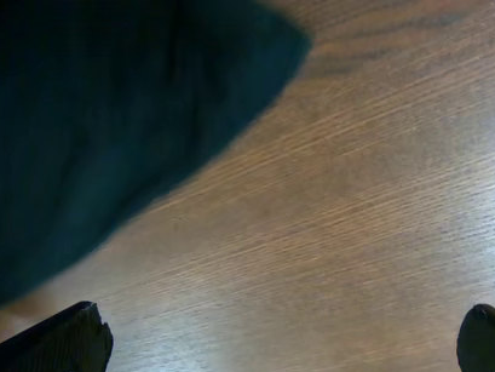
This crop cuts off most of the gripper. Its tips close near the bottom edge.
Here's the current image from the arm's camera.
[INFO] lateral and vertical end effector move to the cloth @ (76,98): left 4.8in; up 1.5in
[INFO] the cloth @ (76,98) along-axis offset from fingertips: 6.5in
